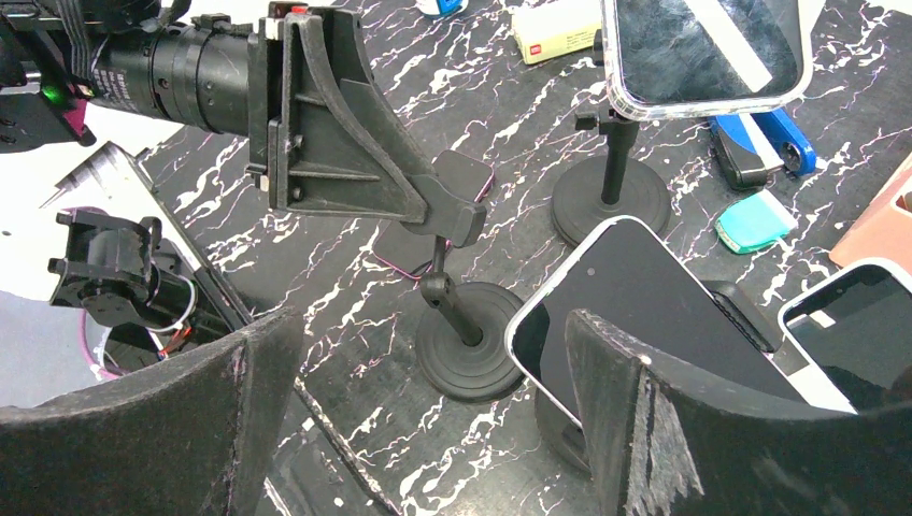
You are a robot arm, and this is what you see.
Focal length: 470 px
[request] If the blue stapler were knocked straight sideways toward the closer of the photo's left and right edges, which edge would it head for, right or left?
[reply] right
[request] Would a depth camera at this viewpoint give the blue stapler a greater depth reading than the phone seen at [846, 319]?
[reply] yes
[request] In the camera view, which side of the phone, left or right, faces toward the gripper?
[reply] left
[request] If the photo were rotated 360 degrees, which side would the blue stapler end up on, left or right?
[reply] right
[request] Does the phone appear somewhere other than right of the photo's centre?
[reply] no
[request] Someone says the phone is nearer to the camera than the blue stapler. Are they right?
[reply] yes
